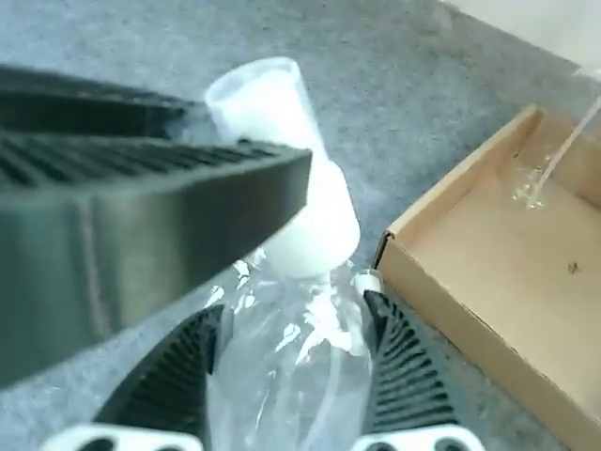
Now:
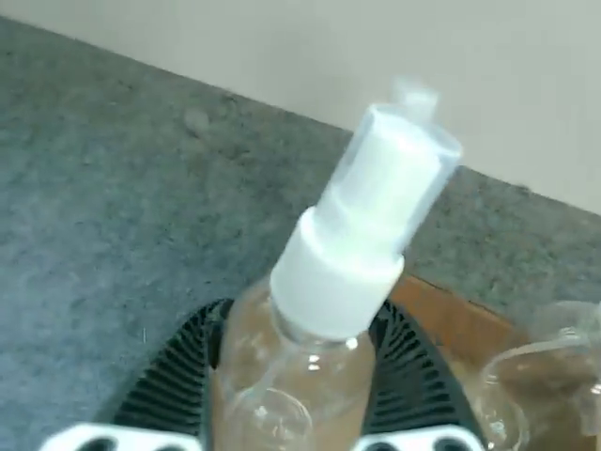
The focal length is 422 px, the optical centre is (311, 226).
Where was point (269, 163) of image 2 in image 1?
[487, 68]
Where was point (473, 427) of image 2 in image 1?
on the gripper
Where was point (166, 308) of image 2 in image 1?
[404, 146]
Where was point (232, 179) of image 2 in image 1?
[456, 73]
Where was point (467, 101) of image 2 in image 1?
out of view
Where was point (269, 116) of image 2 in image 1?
[488, 34]
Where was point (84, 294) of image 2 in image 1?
[347, 124]
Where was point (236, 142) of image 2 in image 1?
[460, 47]
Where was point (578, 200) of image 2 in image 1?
out of view
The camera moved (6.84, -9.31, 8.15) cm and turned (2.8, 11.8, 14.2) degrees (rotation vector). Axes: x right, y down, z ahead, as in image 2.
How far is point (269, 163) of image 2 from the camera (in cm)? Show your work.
In image 1: (487, 68)
Lens distortion: small
Corrected for the turn = (487, 68) rotated by (-2.8, -11.8, -14.2) degrees = (353, 73)
Shift in y = 73 - 163 = -90 px
Pixels from centre = 73 - 226 = -153 px
Depth = (focal length * move down - pixels from centre * move ahead) / shift = (422 * (-9.31) - (-153) * 8.15) / (-90) = (-3928.82 - (-1246.95)) / (-90) = -2681.87 / (-90) = 29.8 cm
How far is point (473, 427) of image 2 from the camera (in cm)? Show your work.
In image 1: it moves with the camera, so can't triangulate
Depth by eye: about 8.2 cm
